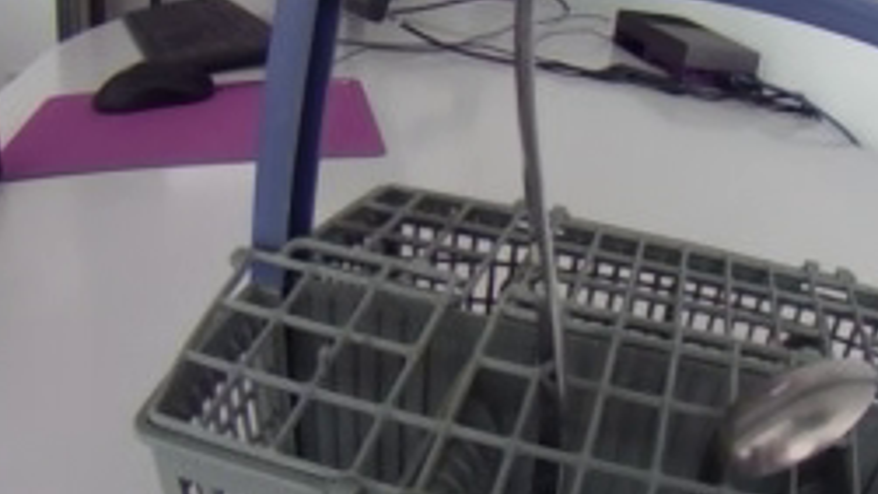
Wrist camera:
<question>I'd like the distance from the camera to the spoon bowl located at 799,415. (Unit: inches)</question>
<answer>5.9 in</answer>
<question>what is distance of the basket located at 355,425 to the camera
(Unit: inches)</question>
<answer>6.4 in</answer>
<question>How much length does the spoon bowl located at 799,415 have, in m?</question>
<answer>0.035 m</answer>
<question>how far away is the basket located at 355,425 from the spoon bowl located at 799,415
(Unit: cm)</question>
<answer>9.0 cm</answer>
